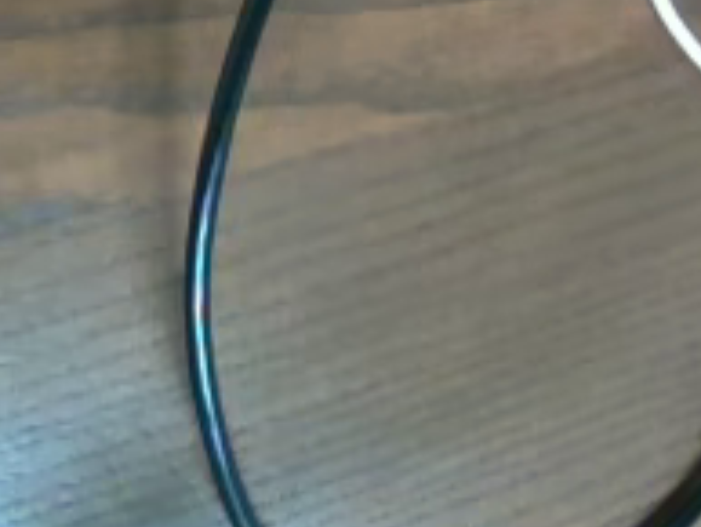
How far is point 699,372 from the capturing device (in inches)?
10.49

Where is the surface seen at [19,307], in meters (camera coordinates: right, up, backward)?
(-0.060, -0.008, -0.210)

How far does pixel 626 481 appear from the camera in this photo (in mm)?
261

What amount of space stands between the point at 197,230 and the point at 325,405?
0.045 m

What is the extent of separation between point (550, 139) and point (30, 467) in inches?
4.81

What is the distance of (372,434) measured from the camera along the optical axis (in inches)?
9.39

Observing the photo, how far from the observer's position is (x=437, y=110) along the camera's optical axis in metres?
0.238

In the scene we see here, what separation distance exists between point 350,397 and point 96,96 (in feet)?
0.253

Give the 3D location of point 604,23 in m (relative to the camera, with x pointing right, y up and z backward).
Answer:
(0.052, 0.050, -0.251)

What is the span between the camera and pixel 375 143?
0.234 metres

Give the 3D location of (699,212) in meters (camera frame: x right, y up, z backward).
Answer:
(0.073, 0.011, -0.263)

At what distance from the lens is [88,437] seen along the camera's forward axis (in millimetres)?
217

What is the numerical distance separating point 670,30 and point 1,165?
0.141 m

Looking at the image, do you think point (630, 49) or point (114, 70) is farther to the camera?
point (630, 49)

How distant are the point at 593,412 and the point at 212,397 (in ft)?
0.282

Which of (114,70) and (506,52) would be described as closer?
(114,70)

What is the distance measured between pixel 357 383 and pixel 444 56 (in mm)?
67

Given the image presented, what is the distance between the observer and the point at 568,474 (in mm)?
256

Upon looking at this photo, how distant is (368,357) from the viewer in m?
0.237

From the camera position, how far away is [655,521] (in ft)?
0.870
